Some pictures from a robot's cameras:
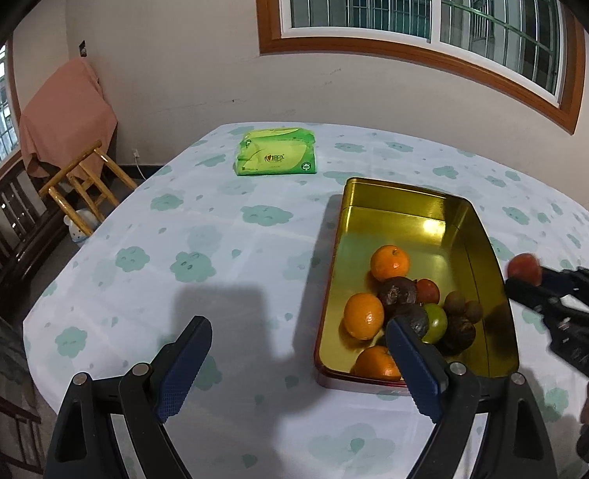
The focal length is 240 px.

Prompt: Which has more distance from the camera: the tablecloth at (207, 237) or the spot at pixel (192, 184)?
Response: Probably the spot at pixel (192, 184).

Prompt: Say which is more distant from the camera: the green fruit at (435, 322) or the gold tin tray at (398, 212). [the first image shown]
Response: The gold tin tray is further away.

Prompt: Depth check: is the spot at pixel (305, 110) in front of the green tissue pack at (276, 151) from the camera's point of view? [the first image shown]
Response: no

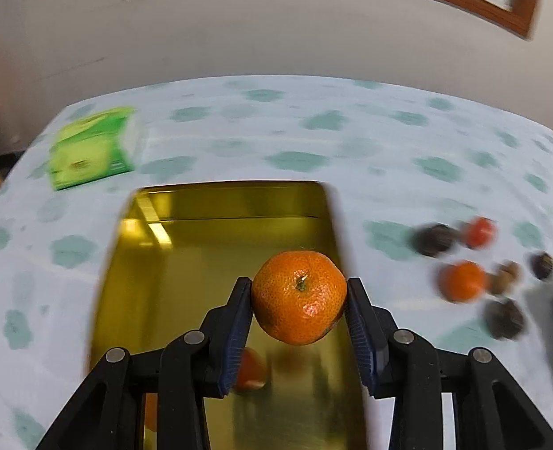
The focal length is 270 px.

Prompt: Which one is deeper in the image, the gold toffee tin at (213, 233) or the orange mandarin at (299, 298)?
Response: It's the gold toffee tin.

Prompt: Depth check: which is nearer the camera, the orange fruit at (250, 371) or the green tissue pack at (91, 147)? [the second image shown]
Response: The closer one is the orange fruit.

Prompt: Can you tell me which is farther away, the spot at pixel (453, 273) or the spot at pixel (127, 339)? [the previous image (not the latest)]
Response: The spot at pixel (453, 273) is the more distant one.

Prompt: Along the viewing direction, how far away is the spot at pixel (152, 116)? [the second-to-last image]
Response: Depth: 133.2 centimeters.

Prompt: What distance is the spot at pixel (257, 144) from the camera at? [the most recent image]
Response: It's 33.7 centimeters away.

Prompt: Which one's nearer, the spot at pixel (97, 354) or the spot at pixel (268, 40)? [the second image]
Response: The spot at pixel (97, 354) is nearer.

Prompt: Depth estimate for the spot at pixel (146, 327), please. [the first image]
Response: It's 20.8 centimeters away.

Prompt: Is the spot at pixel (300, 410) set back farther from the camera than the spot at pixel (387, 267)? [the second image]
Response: no

